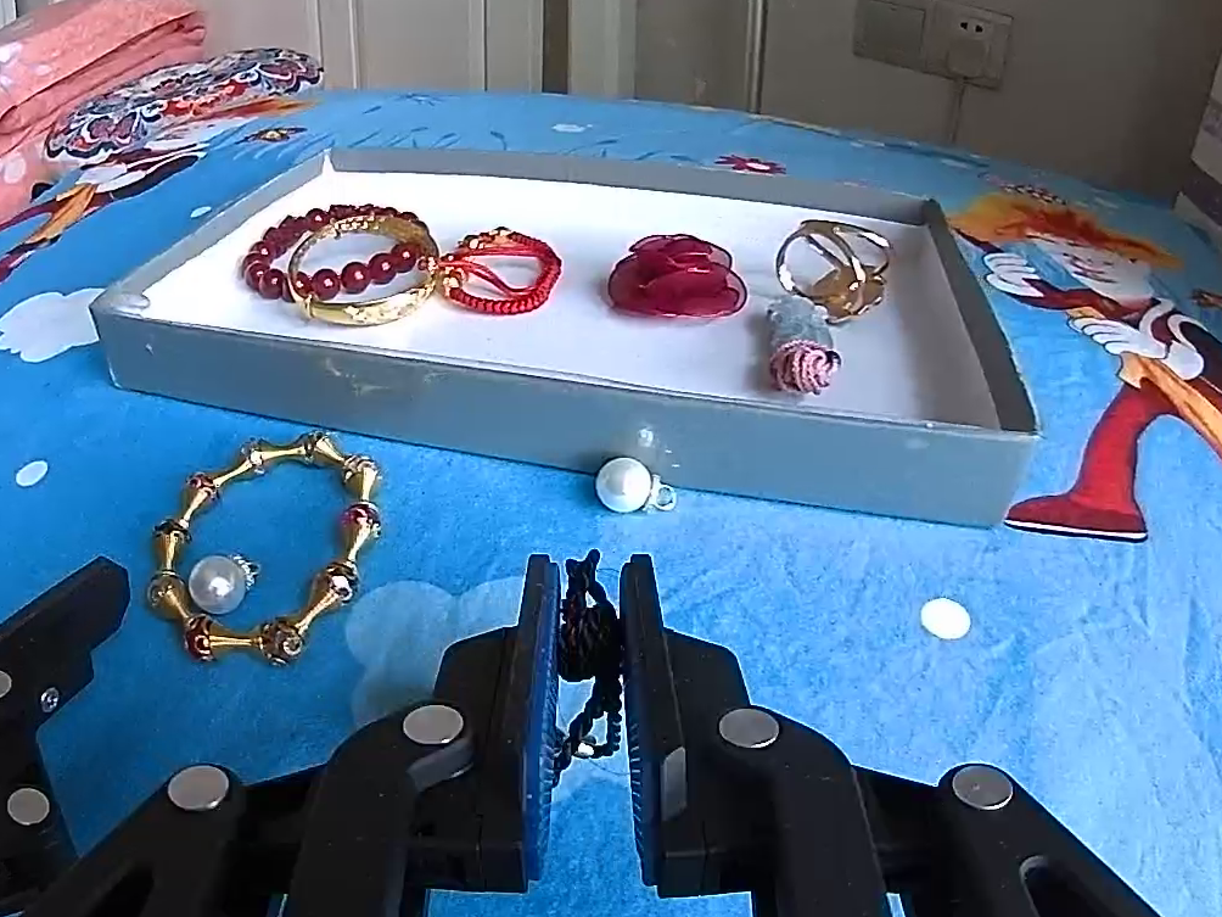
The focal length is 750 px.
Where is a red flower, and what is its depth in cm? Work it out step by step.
Location: (672, 277)
Endpoints: (611, 273), (739, 277)
Span in the image = √((739 − 611)² + (277 − 273)²) = 128 px
Physical span ≈ 4.6 cm
Distance from the camera = focal length × physical span ÷ span in the image = 750 × 4.6 ÷ 128 = 27.0 cm
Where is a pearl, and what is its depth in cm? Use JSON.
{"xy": [218, 580], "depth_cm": 15.6}
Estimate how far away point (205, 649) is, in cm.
14.7
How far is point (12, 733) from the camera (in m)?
0.09
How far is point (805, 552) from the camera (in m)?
0.18
